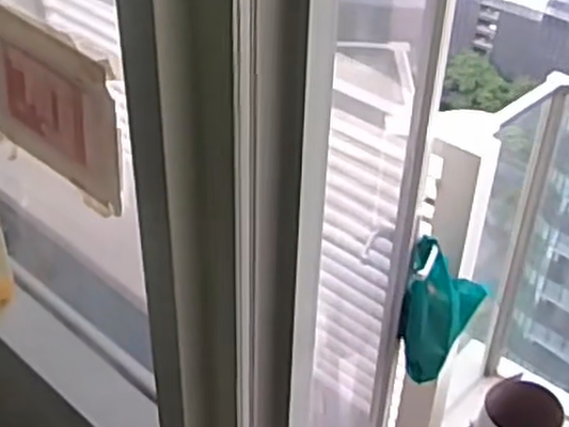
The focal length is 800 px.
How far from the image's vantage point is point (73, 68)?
0.93 m

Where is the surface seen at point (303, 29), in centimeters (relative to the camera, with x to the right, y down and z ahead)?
(1.7, -16.4, 71.1)

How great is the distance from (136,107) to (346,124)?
1189mm

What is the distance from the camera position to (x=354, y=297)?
7.060 ft

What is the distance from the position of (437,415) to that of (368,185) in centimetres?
70.3

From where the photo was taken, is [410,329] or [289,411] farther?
[410,329]

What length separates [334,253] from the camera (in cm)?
208.7

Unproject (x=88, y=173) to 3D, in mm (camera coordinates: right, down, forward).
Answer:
(-246, -50, 1004)

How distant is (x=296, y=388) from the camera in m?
1.02

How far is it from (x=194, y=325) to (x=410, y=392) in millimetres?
1509

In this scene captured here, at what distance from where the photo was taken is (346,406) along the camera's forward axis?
7.836 feet

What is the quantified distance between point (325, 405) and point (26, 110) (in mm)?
1612

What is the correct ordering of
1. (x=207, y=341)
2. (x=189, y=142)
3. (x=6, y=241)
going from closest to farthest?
1. (x=189, y=142)
2. (x=207, y=341)
3. (x=6, y=241)

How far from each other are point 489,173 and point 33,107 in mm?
987

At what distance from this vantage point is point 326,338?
2.27 metres

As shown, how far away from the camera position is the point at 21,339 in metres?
1.32

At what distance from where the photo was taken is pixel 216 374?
0.90 metres

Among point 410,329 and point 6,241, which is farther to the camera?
point 410,329

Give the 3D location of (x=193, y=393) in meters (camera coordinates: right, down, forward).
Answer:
(-0.101, 0.200, 0.889)

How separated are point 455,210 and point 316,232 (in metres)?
0.91

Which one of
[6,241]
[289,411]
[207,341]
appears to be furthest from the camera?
[6,241]

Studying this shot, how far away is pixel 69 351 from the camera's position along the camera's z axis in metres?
1.34

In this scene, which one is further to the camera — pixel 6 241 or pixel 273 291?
pixel 6 241
